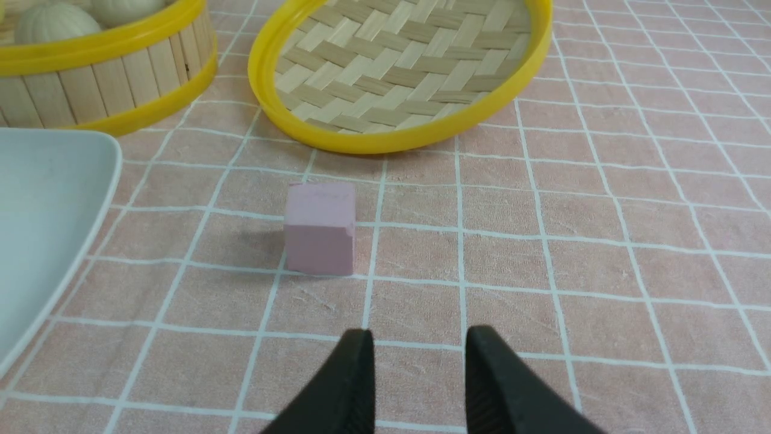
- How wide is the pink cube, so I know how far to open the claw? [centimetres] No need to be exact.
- about 3cm
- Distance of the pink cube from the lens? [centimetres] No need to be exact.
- about 27cm
